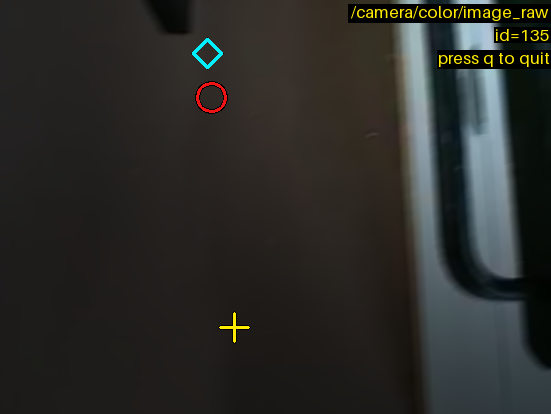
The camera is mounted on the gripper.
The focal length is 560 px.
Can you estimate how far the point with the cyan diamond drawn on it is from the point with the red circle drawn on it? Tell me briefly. Looks like 2.7cm.
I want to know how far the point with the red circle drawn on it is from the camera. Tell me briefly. Approximately 33.4cm.
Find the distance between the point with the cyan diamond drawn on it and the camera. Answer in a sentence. It's about 33.8cm away.
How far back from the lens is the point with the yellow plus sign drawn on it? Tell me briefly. Somewhere near 31.1cm.
